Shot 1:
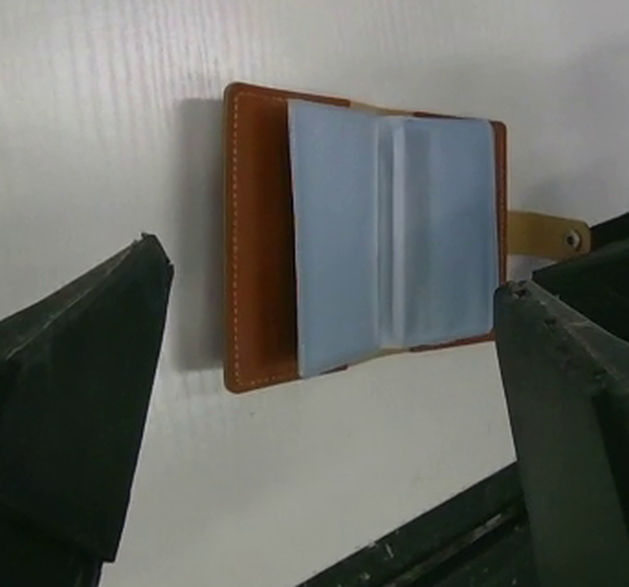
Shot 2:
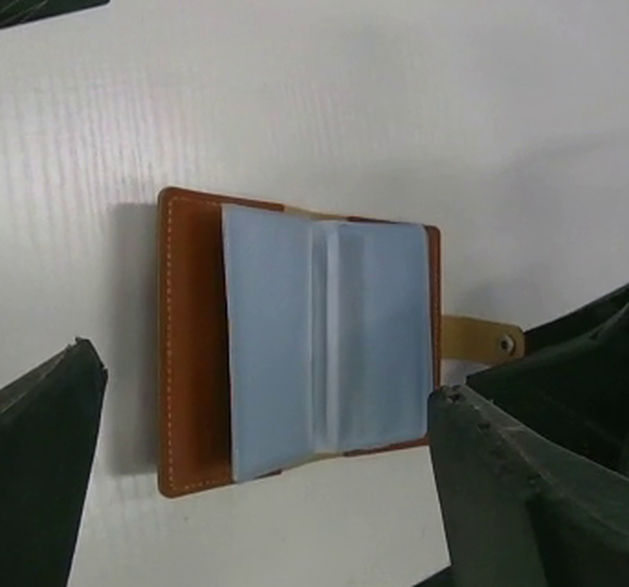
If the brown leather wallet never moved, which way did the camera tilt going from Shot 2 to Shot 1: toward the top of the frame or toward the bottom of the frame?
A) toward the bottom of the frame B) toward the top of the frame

A) toward the bottom of the frame

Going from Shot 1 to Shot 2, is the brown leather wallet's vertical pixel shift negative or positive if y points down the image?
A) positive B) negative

A) positive

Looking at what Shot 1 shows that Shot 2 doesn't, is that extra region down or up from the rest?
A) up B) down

B) down

